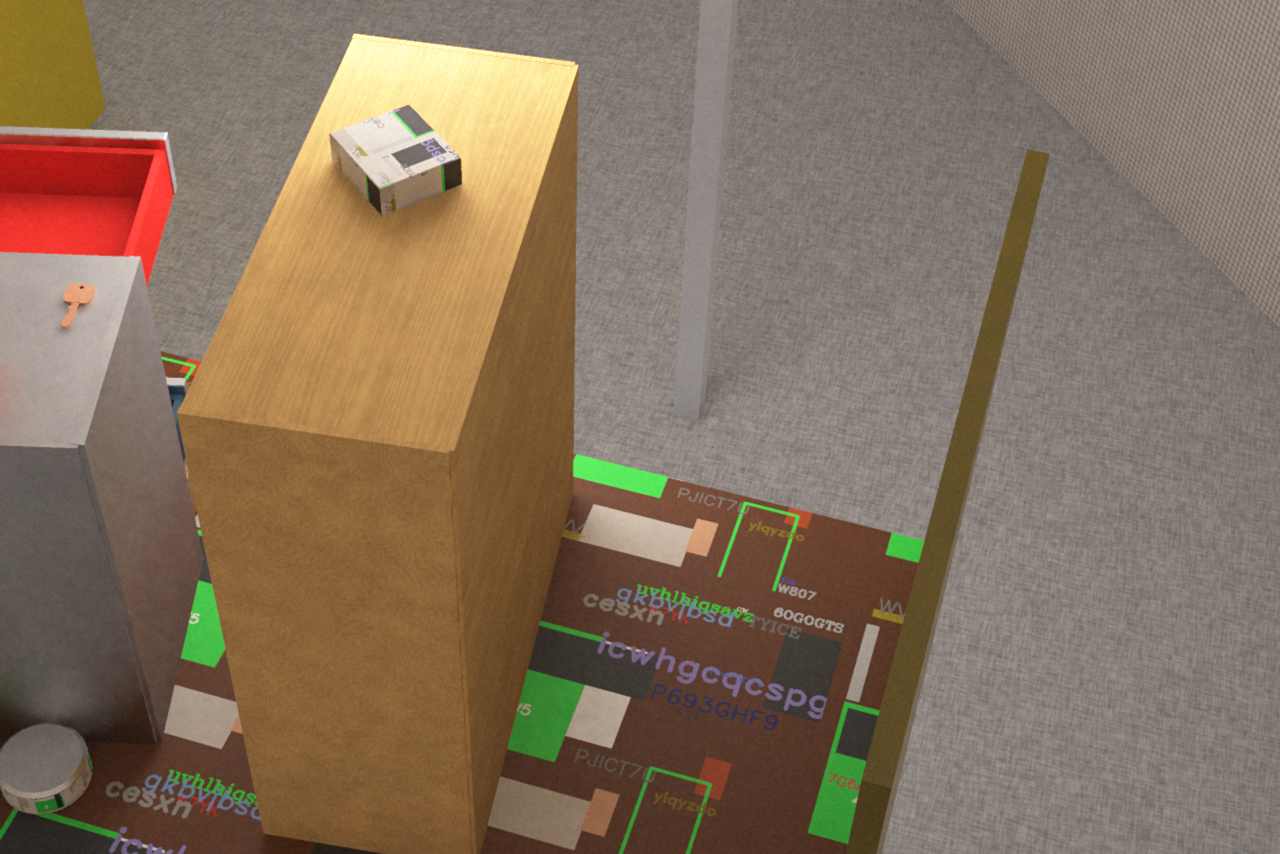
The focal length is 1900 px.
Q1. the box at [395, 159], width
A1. 0.08m

